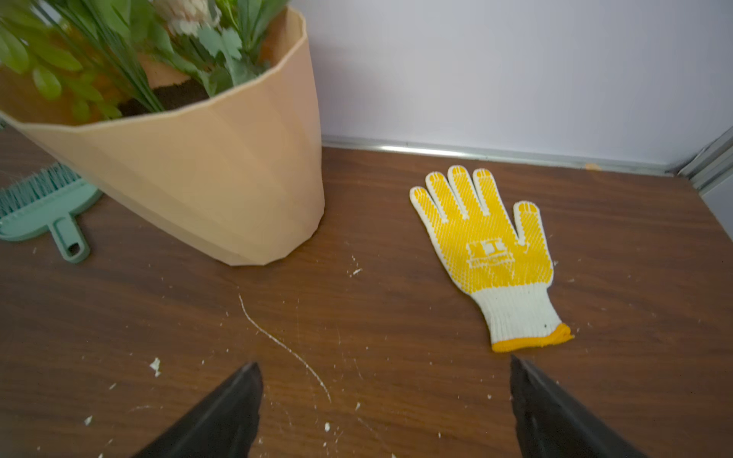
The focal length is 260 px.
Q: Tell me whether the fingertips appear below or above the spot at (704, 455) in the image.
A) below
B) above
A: B) above
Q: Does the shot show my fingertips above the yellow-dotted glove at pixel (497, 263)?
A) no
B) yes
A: A) no
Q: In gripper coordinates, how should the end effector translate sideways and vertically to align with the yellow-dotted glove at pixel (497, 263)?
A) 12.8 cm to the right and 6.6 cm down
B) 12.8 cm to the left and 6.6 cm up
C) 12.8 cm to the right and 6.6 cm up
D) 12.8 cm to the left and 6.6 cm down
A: A) 12.8 cm to the right and 6.6 cm down
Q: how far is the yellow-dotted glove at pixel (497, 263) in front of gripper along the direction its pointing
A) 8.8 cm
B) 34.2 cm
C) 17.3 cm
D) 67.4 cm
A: C) 17.3 cm
